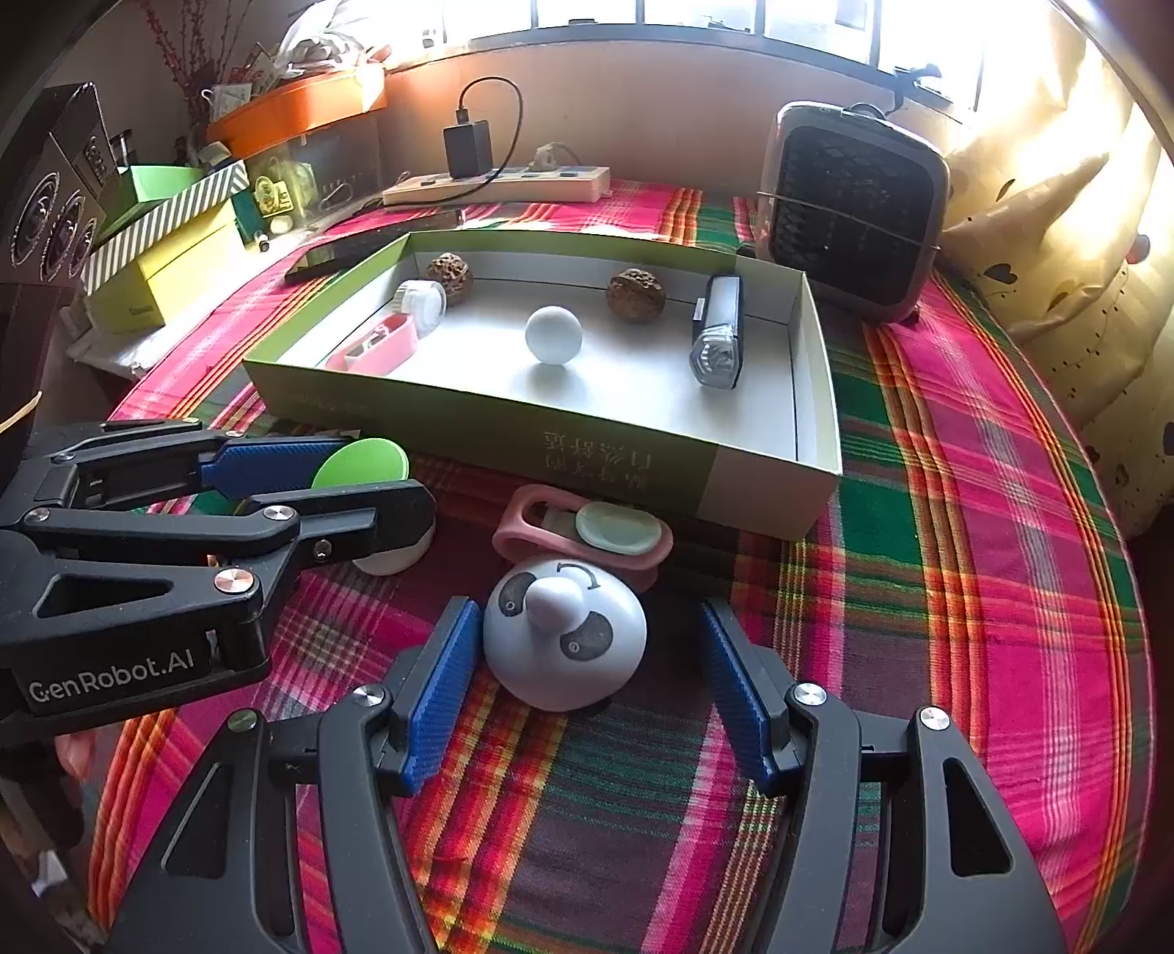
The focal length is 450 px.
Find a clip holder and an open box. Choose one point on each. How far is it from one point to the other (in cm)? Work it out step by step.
Clip holder: at (584, 533), depth ≈ 11.8 cm
Open box: at (632, 459), depth ≈ 13.1 cm
Offset in the image plane ≈ 2.4 cm
Depth offset = 13.1 - 11.8 = 1.3 cm
Total distance = √(offset in the image plane² + depth offset²) = √(2.4² + 1.3²) = 2.7 cm
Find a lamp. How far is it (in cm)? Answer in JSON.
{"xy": [716, 342], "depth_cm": 16.9}
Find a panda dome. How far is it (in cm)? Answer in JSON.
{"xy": [566, 632], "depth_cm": 9.8}
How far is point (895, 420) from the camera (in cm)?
17.9
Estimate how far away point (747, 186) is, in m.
0.425
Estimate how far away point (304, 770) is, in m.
0.058
